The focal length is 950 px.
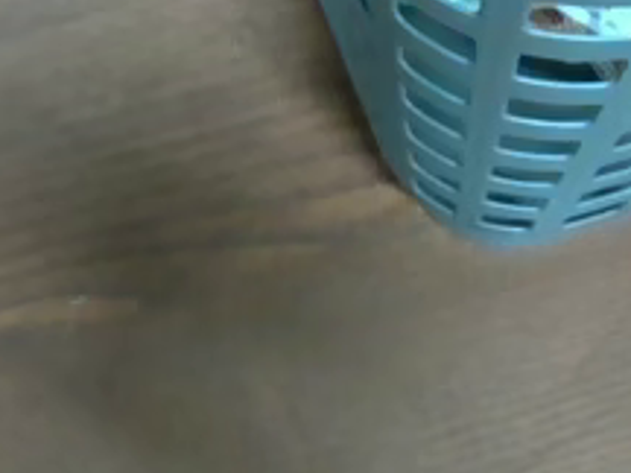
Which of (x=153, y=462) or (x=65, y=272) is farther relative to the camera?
(x=65, y=272)

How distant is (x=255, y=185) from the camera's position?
388 mm

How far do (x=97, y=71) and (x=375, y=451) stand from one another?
201 millimetres

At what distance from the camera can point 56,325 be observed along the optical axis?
0.367 meters

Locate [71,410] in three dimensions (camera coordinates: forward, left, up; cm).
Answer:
(35.4, 9.2, -6.5)

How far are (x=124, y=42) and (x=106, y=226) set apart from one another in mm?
91

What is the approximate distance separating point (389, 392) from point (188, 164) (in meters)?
0.124

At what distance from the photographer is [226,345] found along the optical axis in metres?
0.362

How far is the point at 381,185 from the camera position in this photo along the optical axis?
386 mm

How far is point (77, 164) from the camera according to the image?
39.5 centimetres

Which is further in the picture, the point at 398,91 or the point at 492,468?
the point at 492,468

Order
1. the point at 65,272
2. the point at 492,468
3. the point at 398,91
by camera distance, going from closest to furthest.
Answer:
1. the point at 398,91
2. the point at 492,468
3. the point at 65,272

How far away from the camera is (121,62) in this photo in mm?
414

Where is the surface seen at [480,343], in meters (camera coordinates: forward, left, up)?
(0.361, -0.060, -0.039)

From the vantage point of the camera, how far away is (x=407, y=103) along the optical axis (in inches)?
10.69

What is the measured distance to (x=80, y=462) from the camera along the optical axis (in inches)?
13.64

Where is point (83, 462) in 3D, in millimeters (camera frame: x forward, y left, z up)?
(346, 85, -82)

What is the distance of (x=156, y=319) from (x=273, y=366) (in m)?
0.049

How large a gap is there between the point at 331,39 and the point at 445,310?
0.131 metres

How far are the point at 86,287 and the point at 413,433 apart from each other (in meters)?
0.137

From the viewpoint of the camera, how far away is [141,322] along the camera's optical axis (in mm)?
367

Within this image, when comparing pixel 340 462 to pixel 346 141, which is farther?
pixel 346 141

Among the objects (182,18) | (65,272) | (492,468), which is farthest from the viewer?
(182,18)
